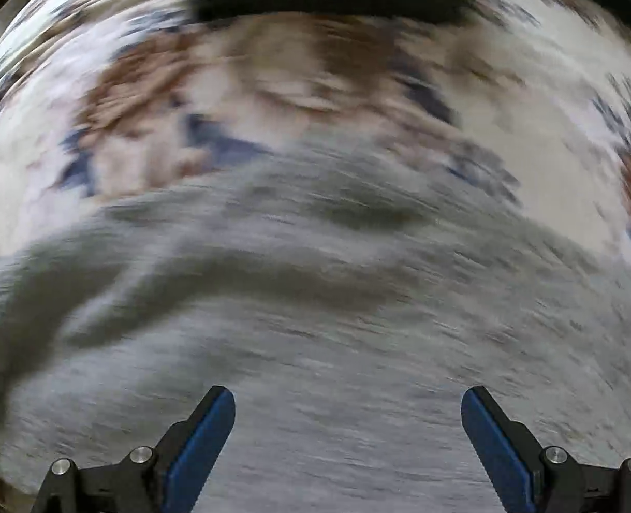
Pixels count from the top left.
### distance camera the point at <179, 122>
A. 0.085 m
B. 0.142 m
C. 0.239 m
C

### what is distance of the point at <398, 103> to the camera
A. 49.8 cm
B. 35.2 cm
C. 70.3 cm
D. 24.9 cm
D

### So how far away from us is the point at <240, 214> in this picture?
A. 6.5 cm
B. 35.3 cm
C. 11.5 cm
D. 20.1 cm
D

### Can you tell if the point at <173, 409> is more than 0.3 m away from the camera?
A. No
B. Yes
A

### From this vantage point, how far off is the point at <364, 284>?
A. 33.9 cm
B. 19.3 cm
B

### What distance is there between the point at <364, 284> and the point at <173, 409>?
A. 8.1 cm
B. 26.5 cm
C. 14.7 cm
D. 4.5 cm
C

